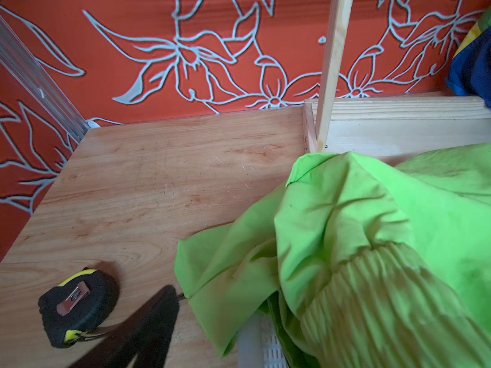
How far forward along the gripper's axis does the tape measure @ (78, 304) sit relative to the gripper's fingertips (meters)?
roughly 0.093 meters
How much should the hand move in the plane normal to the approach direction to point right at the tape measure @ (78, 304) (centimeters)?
left 23.5 centimeters, then down 14.9 centimeters
